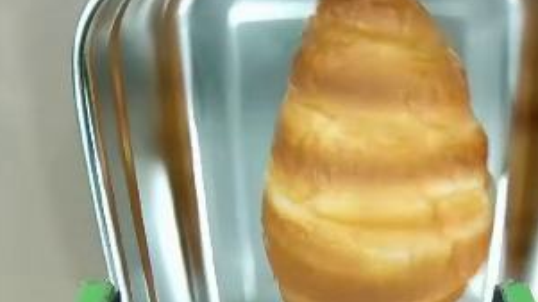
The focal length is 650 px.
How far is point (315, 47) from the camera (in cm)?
16.9
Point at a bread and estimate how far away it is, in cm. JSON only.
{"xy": [376, 192], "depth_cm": 16.3}
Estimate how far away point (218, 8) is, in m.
0.189
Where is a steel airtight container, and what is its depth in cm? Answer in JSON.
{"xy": [147, 209], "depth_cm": 18.3}
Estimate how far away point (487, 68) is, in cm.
19.1
